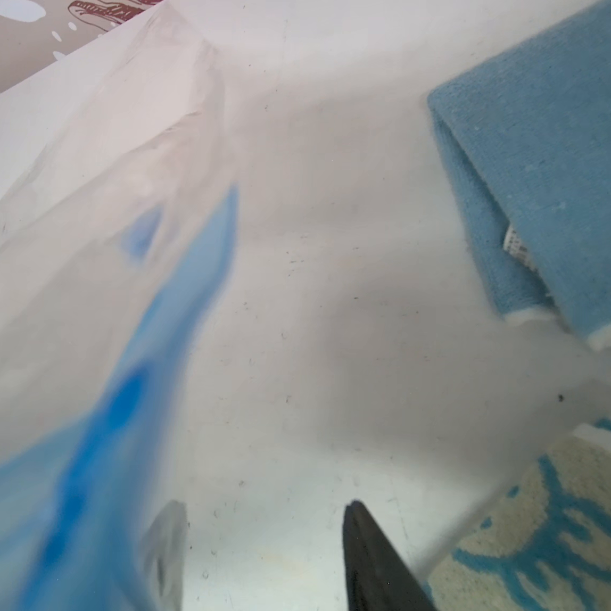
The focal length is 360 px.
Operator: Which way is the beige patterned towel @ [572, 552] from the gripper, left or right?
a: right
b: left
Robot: a: right
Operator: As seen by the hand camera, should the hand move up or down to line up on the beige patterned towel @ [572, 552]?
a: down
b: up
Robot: a: down
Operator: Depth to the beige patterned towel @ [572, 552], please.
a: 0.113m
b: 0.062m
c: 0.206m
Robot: a: 0.113m
